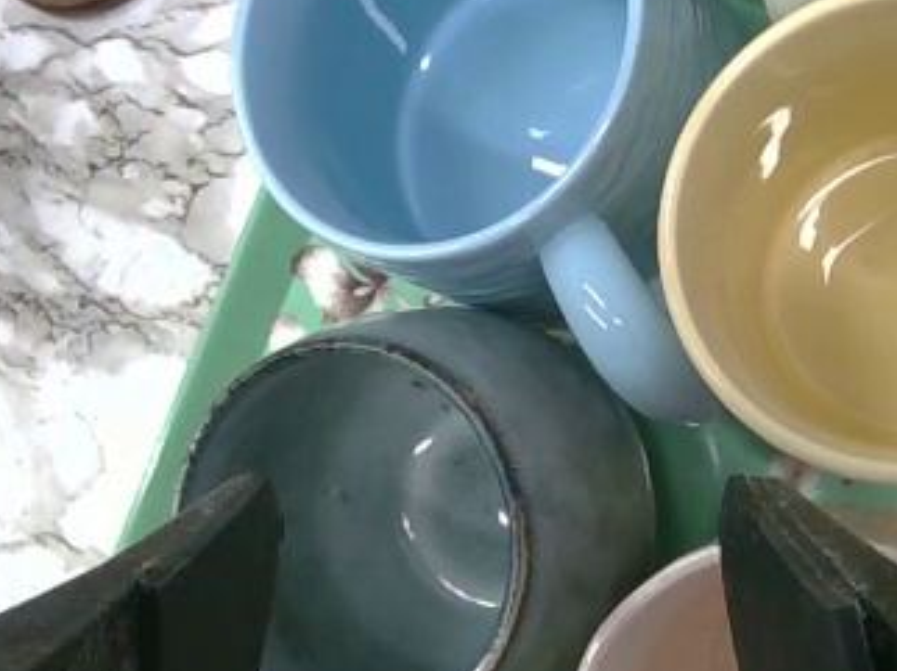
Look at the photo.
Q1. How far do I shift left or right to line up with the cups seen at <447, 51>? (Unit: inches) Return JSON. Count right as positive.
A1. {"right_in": -0.7}

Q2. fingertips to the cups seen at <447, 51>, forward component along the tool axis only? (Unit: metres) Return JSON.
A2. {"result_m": 0.169}

